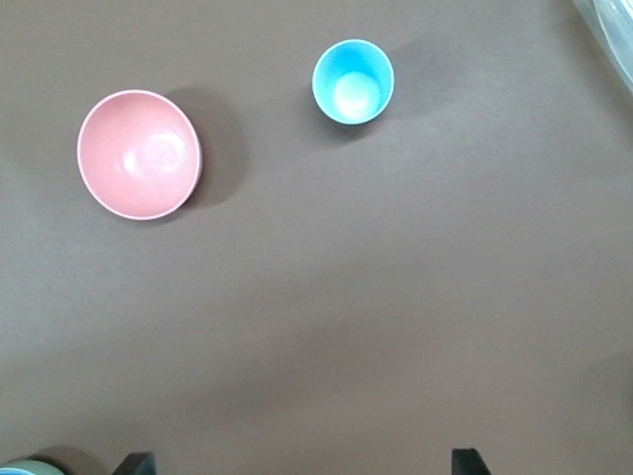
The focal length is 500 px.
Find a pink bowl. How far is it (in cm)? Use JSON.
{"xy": [139, 149], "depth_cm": 56.3}
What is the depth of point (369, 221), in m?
0.570
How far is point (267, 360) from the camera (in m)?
0.609
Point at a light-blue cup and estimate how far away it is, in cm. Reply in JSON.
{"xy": [352, 83], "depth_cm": 54.2}
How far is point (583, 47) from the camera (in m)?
0.520
